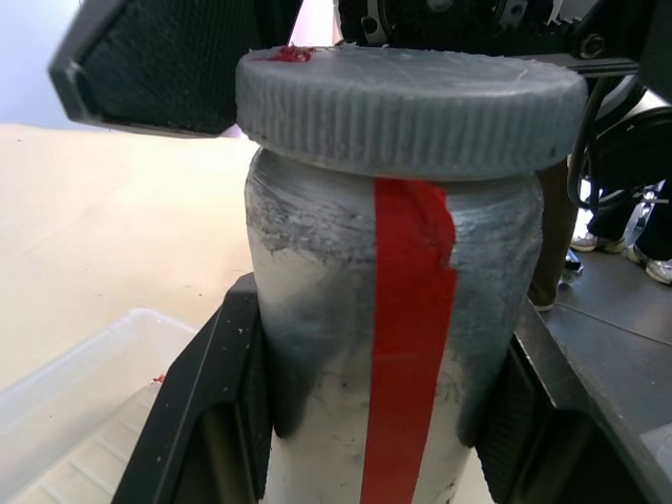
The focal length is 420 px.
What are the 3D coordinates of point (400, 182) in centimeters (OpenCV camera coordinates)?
(0.8, -0.9, 5.4)

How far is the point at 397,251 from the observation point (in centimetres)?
5.4

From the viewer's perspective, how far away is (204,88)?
2.65 inches

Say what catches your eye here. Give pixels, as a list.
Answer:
- clear shallow plastic box [74, 411]
- round grey ribbed screw lid [410, 105]

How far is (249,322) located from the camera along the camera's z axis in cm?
7.0

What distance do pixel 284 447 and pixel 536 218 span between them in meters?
0.059

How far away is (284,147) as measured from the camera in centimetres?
5.4

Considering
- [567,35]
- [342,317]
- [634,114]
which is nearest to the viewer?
[342,317]

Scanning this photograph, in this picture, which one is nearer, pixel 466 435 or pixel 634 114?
pixel 466 435

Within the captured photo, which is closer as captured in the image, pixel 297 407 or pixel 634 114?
pixel 297 407

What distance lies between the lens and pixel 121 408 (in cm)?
21.1

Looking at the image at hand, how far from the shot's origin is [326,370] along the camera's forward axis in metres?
0.062

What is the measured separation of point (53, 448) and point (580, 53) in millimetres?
254

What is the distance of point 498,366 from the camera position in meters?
0.066

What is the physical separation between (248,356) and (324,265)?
0.070ft

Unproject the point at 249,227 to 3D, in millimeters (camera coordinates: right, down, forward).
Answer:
(-13, -4, 64)

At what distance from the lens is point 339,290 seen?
5.6 centimetres

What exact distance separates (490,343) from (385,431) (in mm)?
21
